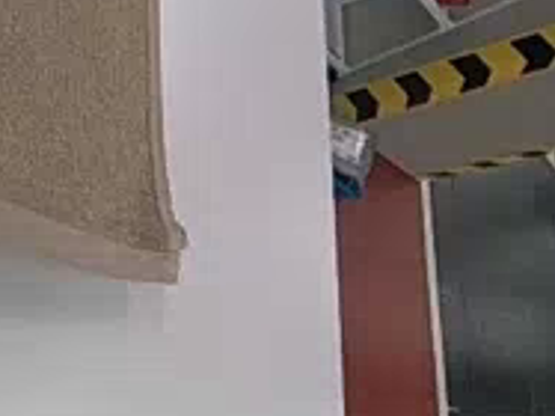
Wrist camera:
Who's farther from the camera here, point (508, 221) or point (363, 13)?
point (508, 221)
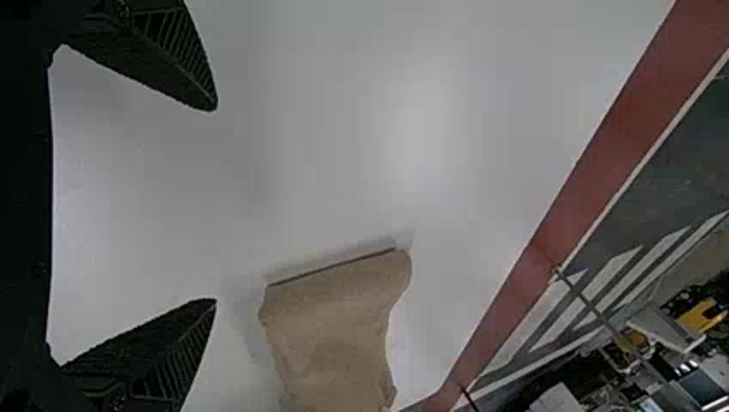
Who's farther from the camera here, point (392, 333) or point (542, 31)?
point (392, 333)
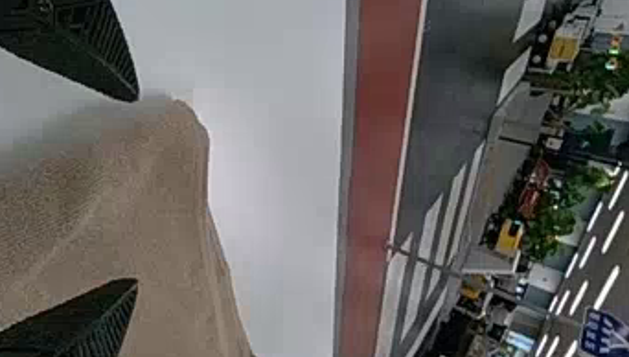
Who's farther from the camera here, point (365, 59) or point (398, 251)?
point (398, 251)
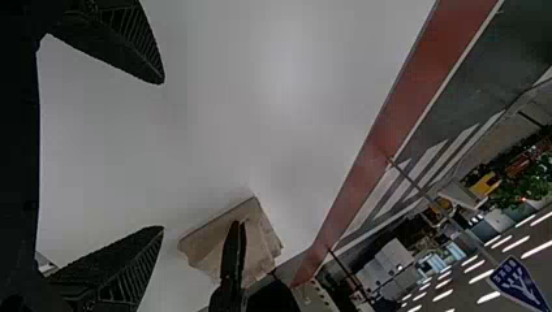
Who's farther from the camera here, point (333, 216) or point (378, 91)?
point (333, 216)
